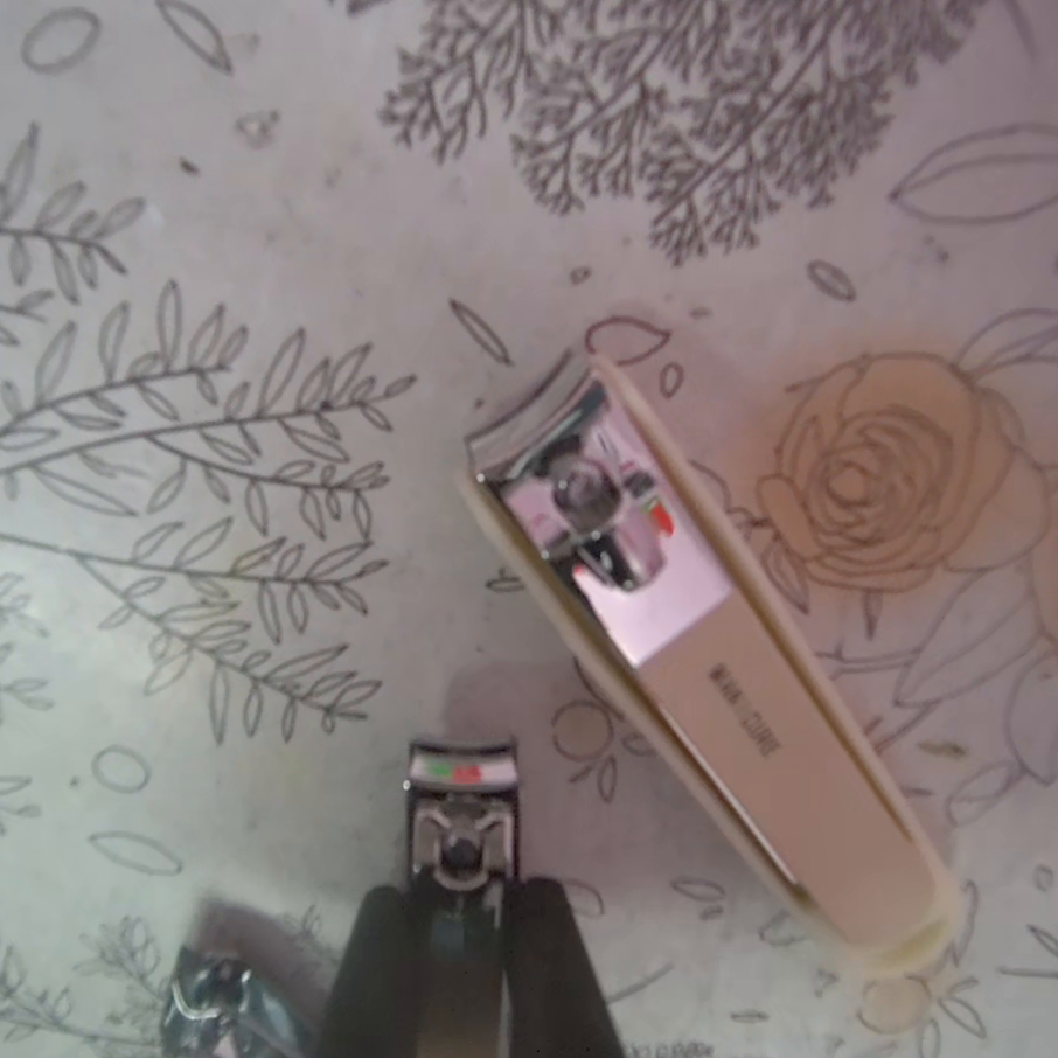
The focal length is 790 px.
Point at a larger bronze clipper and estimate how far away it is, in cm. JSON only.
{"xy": [700, 640], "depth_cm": 7.8}
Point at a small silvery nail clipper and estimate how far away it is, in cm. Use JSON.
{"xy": [459, 808], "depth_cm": 9.4}
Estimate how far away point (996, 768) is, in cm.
10.3
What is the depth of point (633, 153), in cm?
7.9
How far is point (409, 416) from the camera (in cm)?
8.5
